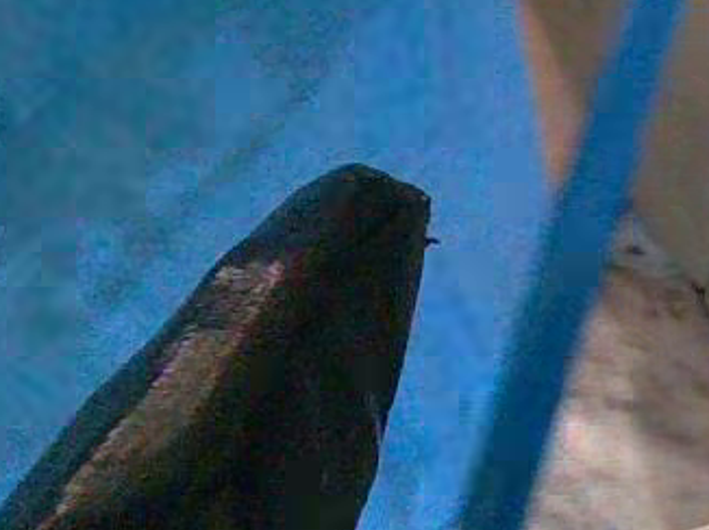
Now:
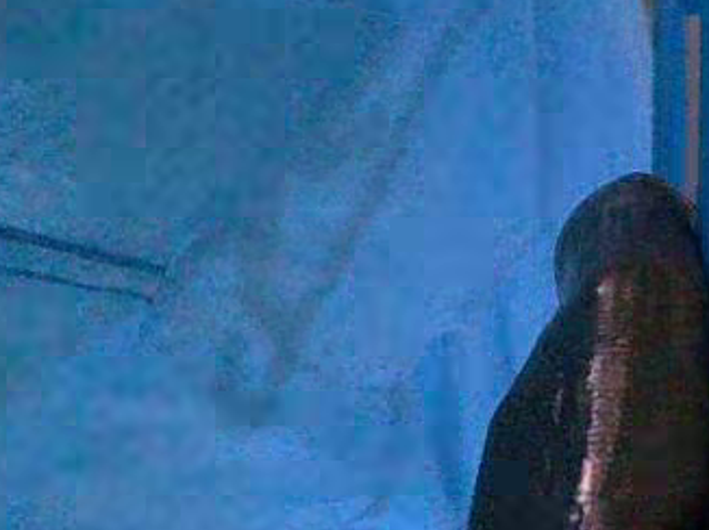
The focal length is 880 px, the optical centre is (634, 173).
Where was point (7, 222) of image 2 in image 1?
out of view
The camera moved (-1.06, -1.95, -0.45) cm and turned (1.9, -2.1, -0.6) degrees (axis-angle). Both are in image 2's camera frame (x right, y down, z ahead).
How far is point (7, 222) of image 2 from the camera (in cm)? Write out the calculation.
In image 1: out of view, so can't triangulate
Depth by eye ≈ 15.0 cm
